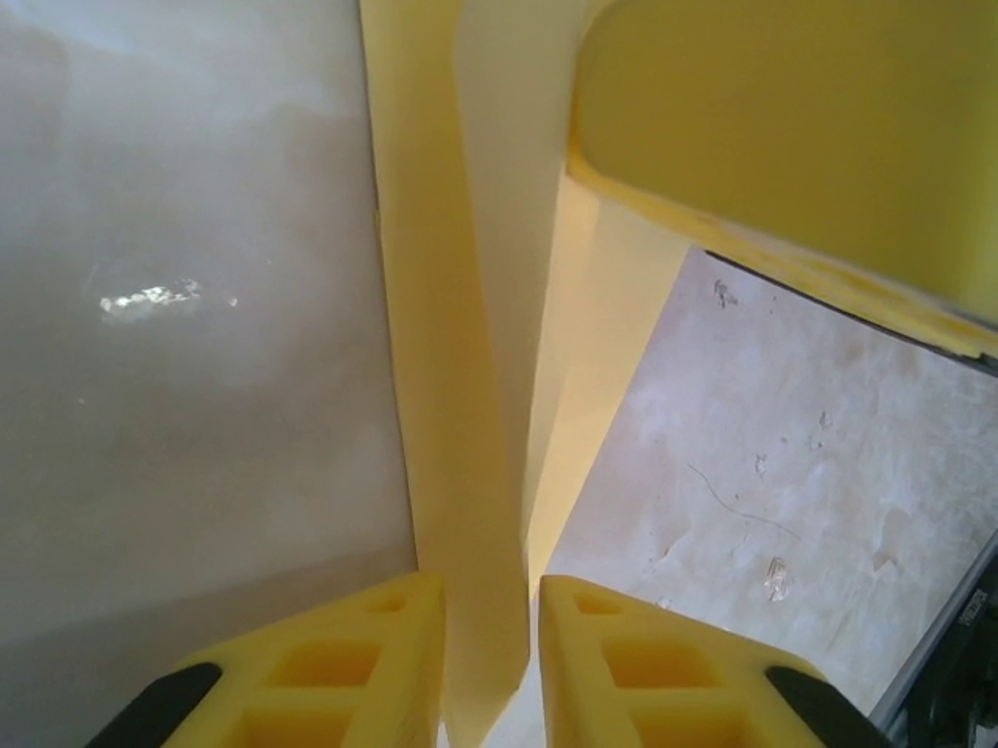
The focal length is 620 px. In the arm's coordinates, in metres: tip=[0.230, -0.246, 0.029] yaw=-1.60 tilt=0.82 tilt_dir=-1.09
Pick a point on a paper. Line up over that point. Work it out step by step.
Paper: pixel (452, 388)
Spot straight below the gripper: (467, 589)
Gap right in the picture ≈ -0.002 m
Gap up in the picture ≈ 0.033 m
Picture right, in the arm's axes = (cos(yaw), sin(yaw)) = (cos(-1.60), sin(-1.60)) = (-0.029, -1.000)
Picture up, in the arm's axes = (-sin(yaw), cos(yaw)) = (1.000, -0.029)
Move = gap right × picture right + gap up × picture up = -0.002 × (-0.029, -1.000) + 0.033 × (1.000, -0.029) = (0.033, 0.001) m
New position = tip + move = (0.230, -0.246) + (0.033, 0.001) = (0.263, -0.245) m
Length of the move = √(0.033² + 0.001²) = 0.033 m
Lined up to begin with (within 0.02 m)? 0.033 ≥ 0.02, so no
